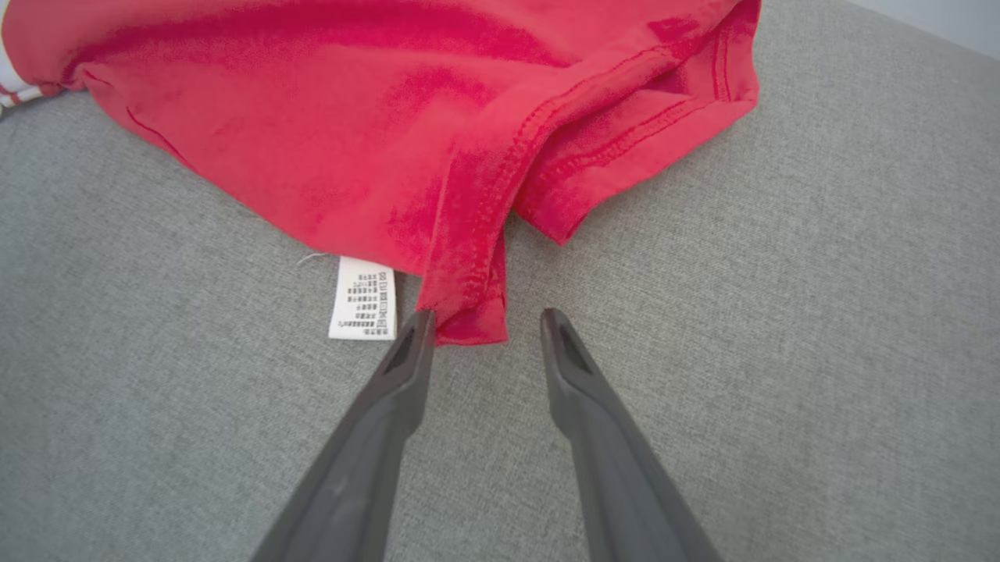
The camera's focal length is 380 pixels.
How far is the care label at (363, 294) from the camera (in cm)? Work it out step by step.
Physical size ≈ 2.7 cm
Edge pixels: (361, 340), (365, 261)
Apparent size = √((365 − 361)² + (340 − 261)²) = 79 px
Depth = focal length × physical size ÷ apparent size = 380 × 2.7 ÷ 79 = 13.0 cm
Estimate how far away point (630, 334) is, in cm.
12.7
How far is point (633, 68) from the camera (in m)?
0.130
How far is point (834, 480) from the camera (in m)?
0.113
